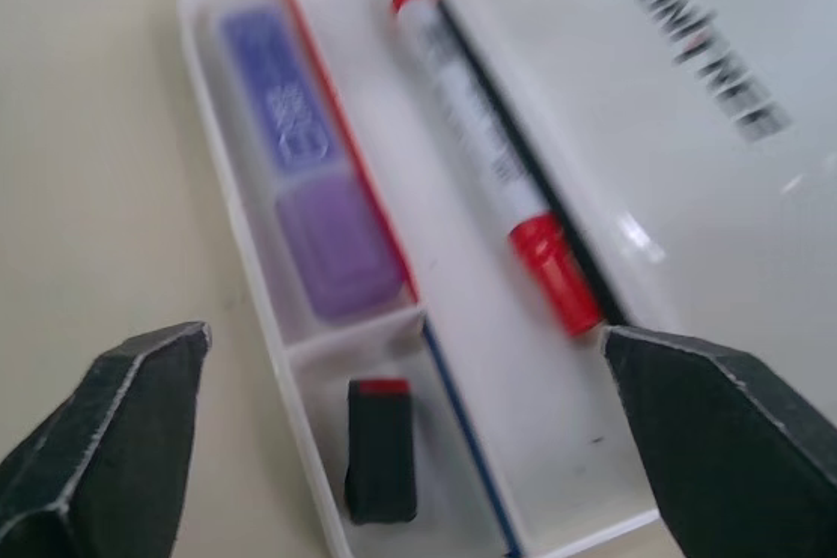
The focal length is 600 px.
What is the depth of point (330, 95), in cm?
18.1
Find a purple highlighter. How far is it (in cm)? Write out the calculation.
Location: (346, 263)
Edge pixels: (315, 180), (365, 311)
Span in pixels = √((365 − 315)² + (311 − 180)²) = 140 px
True span ≈ 3.9 cm
Depth = focal length × true span ÷ span in pixels = 600 × 3.9 ÷ 140 = 16.7 cm
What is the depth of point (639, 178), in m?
0.16
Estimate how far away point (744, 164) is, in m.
0.14
